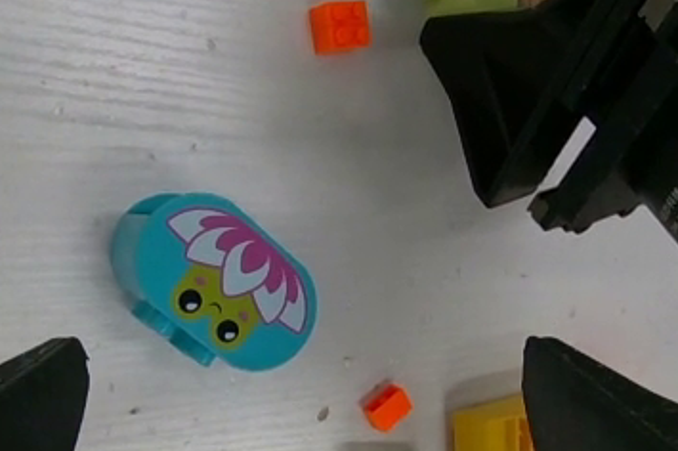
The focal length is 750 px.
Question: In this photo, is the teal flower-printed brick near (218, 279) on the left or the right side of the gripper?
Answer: left

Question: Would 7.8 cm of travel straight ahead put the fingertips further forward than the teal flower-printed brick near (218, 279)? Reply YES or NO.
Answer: YES

